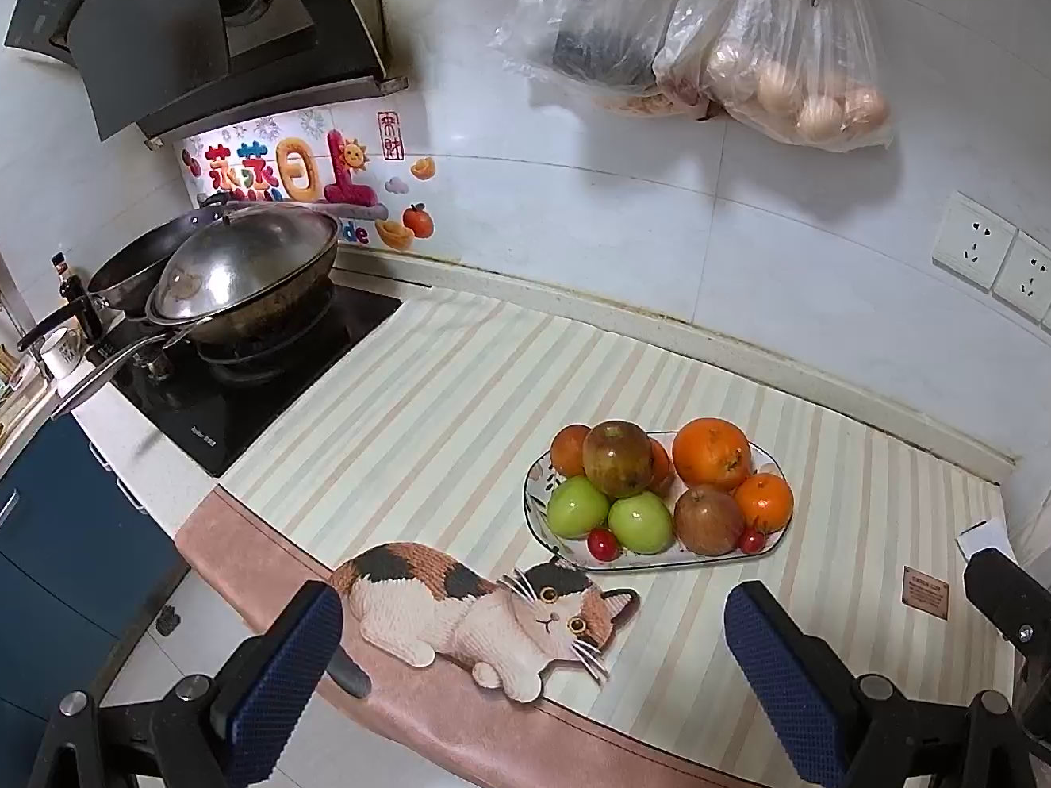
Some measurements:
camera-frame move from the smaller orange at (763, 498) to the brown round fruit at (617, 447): 149 mm left, 49 mm up and 23 mm back
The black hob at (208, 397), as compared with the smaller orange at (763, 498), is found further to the left in the image.
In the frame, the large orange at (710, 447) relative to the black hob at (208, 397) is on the right.
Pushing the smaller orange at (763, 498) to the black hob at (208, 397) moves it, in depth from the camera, farther
